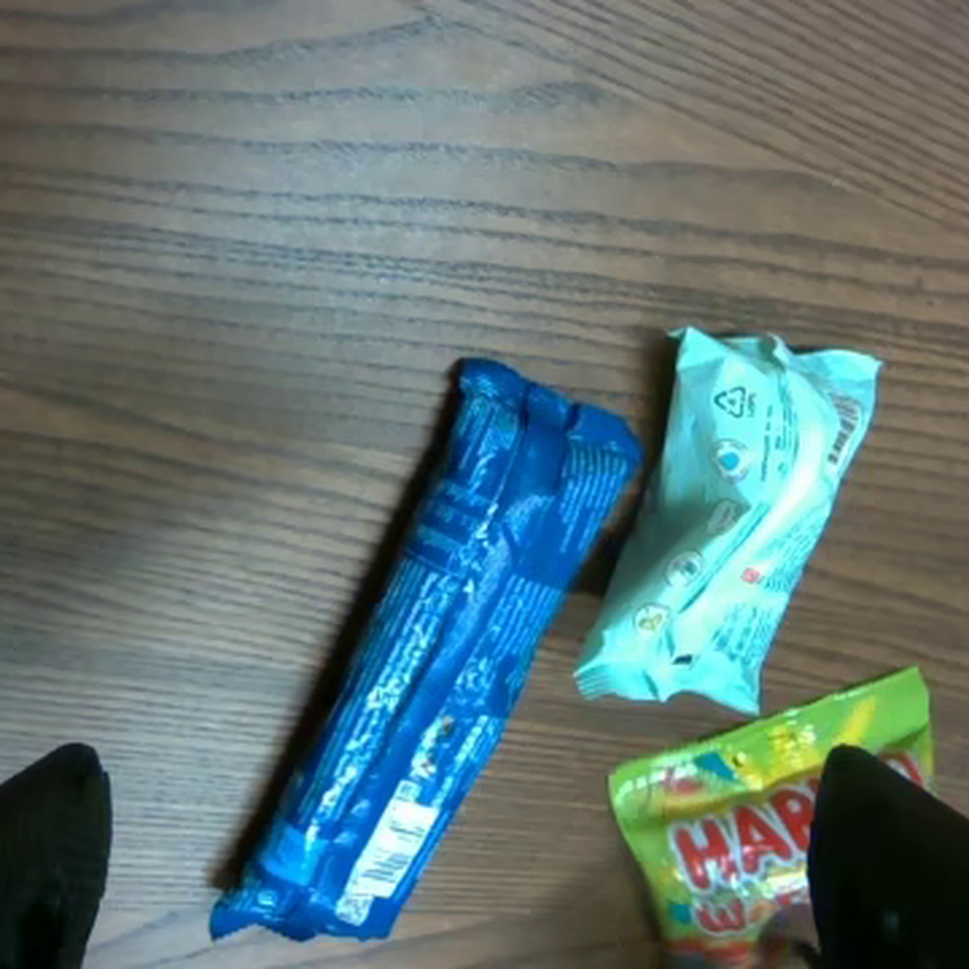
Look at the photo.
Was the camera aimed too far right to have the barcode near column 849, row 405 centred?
No.
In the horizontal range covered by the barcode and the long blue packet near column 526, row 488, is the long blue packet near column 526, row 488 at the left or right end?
Left.
